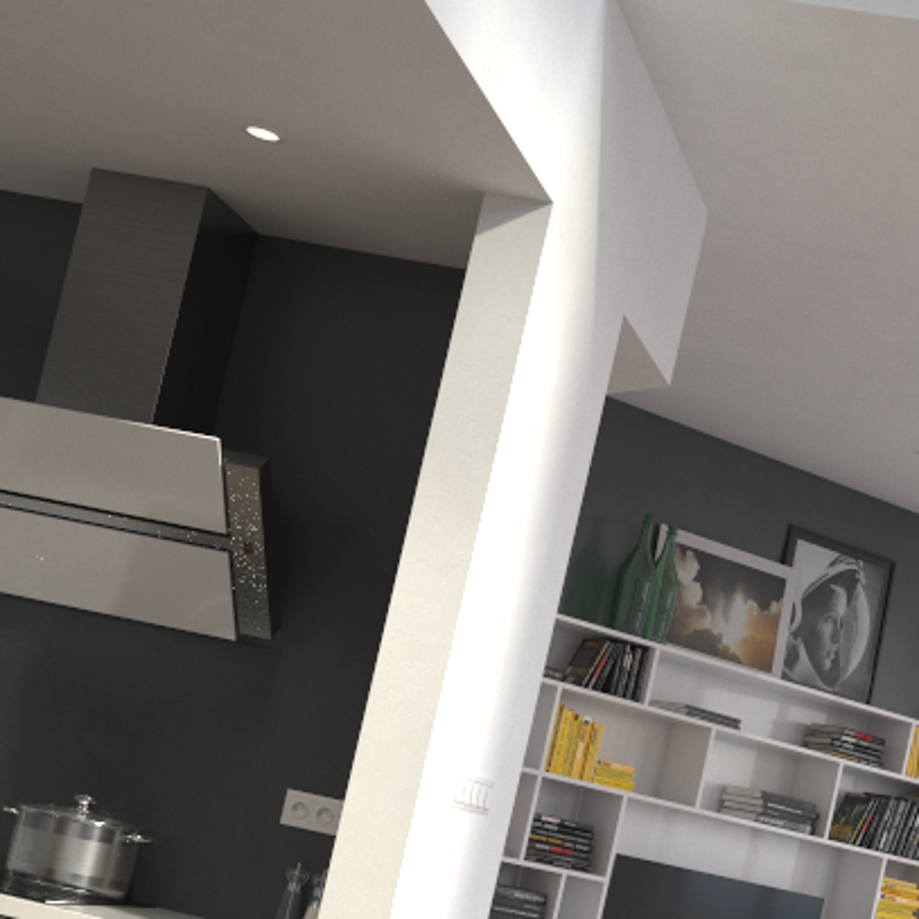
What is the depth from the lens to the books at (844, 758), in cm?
873.3
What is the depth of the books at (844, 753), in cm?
873.6
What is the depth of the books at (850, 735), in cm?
874.7
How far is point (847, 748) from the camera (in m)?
8.741
